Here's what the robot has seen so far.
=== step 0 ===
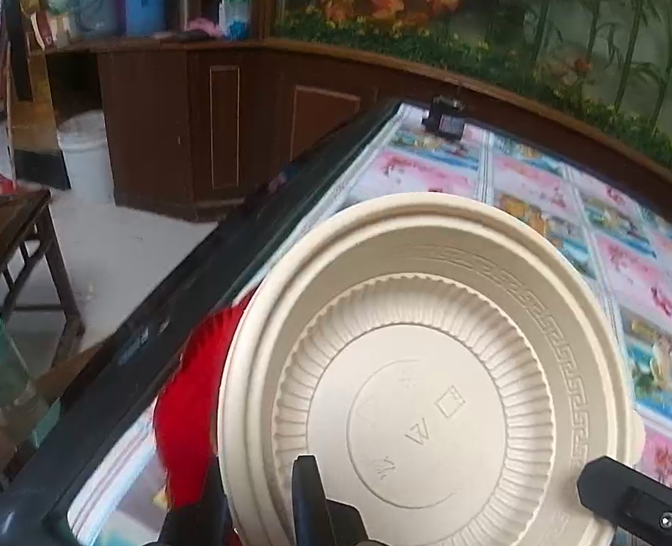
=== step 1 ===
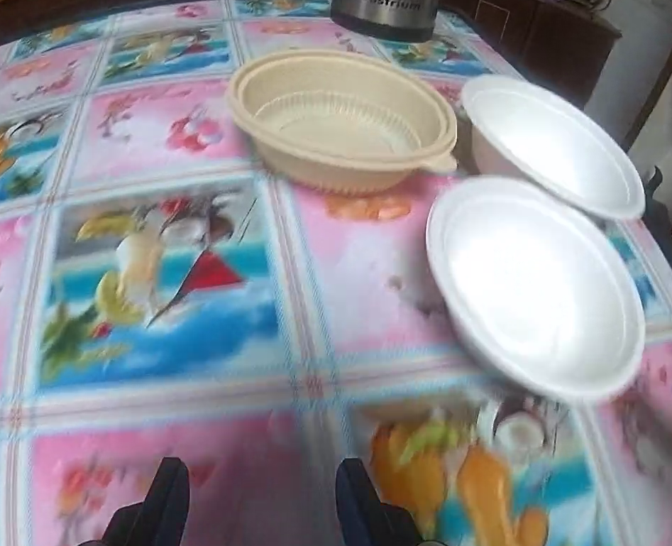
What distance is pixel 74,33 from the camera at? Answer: 0.428 meters
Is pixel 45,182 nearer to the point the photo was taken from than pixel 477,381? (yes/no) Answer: no
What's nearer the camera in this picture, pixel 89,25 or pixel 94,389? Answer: pixel 94,389
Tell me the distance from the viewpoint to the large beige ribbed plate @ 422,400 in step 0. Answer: 0.154 meters
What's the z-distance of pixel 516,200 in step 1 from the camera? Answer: 0.237 meters
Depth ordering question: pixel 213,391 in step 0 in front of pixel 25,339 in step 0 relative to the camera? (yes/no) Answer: yes
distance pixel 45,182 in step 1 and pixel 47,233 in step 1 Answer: 0.055 meters
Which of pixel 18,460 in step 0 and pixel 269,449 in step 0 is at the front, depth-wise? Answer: pixel 269,449 in step 0
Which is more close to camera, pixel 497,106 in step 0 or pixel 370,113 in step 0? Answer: pixel 370,113 in step 0
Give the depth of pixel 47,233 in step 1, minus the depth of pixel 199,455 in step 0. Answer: 0.078 meters
